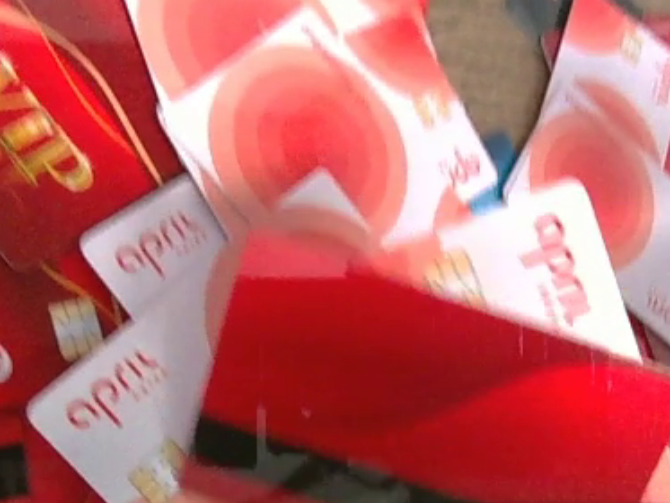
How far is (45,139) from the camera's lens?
0.147 meters

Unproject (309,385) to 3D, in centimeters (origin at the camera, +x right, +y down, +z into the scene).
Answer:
(-0.5, 2.5, 12.9)

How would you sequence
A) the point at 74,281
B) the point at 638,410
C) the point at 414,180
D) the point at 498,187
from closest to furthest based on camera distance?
the point at 638,410 → the point at 74,281 → the point at 414,180 → the point at 498,187

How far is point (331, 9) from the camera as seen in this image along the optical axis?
0.614 feet

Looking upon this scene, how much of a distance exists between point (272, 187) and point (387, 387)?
0.194 ft

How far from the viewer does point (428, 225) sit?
0.186 m

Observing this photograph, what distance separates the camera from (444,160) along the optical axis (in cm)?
19.6

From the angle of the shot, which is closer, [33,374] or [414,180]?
[33,374]

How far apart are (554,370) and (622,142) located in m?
0.144

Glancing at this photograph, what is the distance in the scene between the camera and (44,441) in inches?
5.38

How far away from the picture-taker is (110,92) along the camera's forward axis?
0.154 metres

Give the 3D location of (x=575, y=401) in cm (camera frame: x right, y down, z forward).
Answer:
(4.3, 2.7, 12.2)

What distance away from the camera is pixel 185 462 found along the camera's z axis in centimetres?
13.9

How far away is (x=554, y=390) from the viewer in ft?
0.399

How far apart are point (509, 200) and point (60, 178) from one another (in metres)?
0.125

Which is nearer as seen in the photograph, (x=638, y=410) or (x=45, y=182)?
(x=638, y=410)

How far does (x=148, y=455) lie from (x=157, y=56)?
8.5cm

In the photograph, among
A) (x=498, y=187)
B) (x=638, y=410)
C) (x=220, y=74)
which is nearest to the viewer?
(x=638, y=410)

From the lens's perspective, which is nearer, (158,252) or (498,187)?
(158,252)

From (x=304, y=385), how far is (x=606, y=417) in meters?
0.055

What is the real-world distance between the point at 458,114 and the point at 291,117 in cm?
5.7

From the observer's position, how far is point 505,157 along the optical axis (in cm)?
22.1

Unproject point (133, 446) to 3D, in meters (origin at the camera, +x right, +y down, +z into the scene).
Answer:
(-0.039, 0.038, 0.136)
